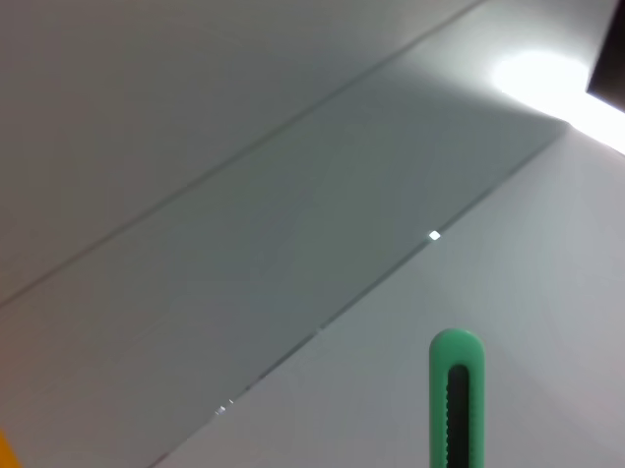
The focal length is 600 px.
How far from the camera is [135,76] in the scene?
0.399 m

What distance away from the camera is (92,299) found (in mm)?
501

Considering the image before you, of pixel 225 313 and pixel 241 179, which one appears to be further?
pixel 225 313

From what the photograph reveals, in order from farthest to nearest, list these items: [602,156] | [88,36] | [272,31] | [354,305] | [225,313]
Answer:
[602,156]
[354,305]
[225,313]
[272,31]
[88,36]

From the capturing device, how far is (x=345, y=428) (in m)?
0.785

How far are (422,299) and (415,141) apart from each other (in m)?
0.283

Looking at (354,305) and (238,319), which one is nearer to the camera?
(238,319)

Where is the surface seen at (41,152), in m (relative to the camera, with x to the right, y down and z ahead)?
(-0.173, -0.052, 0.386)

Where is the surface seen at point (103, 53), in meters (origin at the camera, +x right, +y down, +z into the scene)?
(-0.129, -0.112, 0.374)

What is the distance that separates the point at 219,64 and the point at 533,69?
53.1cm

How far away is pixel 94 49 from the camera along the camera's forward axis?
0.368 meters

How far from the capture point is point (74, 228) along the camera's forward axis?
0.443 m

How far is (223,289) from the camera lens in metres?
0.628

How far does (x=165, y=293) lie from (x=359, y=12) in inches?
12.07

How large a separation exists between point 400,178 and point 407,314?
0.237 m

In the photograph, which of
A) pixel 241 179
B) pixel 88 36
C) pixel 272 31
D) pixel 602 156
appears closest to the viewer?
pixel 88 36

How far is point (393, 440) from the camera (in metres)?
0.777

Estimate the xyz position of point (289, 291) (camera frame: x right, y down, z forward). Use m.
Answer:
(-0.028, 0.070, 0.730)

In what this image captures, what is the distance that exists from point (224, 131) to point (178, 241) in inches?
4.38

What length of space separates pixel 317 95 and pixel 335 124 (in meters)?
0.051

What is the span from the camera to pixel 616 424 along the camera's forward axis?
79.7cm

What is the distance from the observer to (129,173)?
0.446 m

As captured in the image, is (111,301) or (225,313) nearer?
(111,301)
